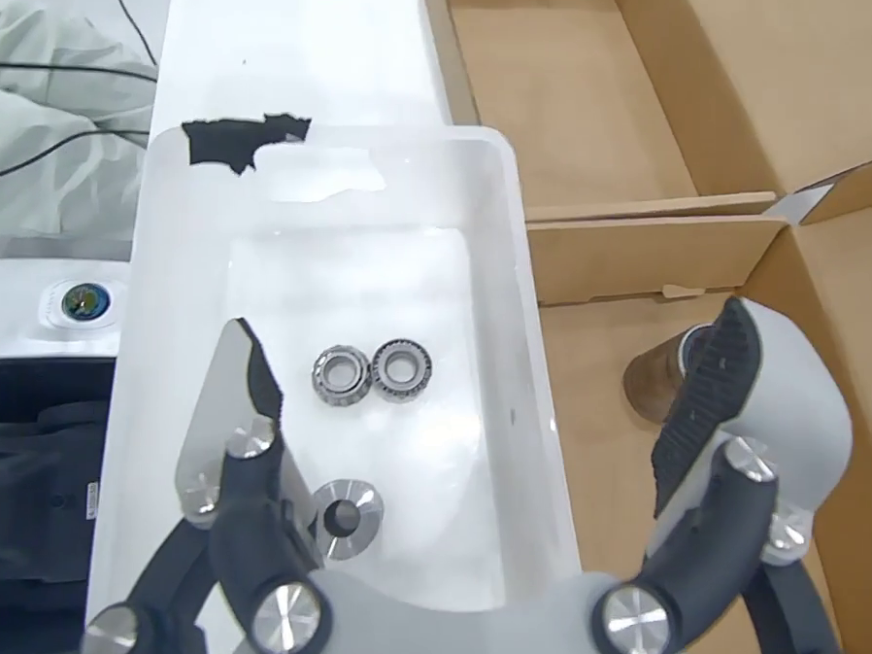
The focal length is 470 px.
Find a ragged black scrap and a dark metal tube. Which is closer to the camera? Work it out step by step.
Ragged black scrap: pixel (242, 139), depth ≈ 25.9 cm
Dark metal tube: pixel (647, 383), depth ≈ 29.9 cm
Compare the depths: 25.9 < 29.9
Closer: ragged black scrap
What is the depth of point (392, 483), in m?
0.287
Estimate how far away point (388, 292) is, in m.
0.330
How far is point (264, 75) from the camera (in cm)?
38.3
